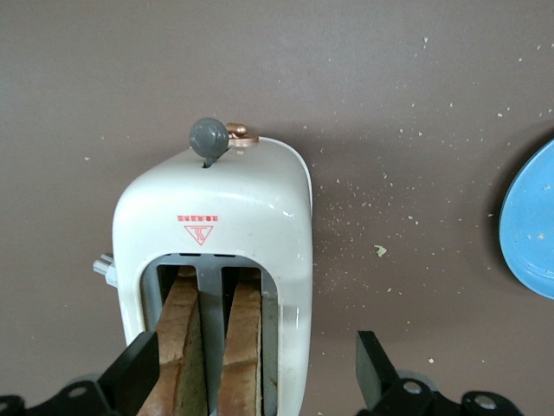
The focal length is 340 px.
**Question:** Turning the camera which way, left or right, would fail to move the blue plate at (528, 208) toward the centre of the frame?
**Answer:** left

**Question:** For a grab at the centre of this view, which way should the robot correct to get the blue plate at (528, 208), left or right?
**Answer:** right

